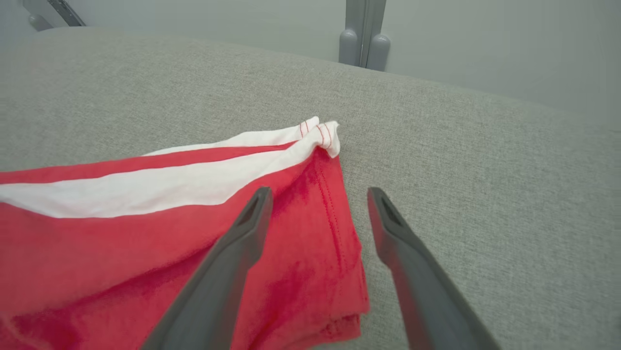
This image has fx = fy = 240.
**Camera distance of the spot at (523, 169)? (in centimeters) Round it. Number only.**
18

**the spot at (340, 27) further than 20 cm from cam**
Yes.

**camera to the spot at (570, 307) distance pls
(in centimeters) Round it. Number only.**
14

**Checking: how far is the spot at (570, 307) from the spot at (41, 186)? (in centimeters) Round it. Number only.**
37

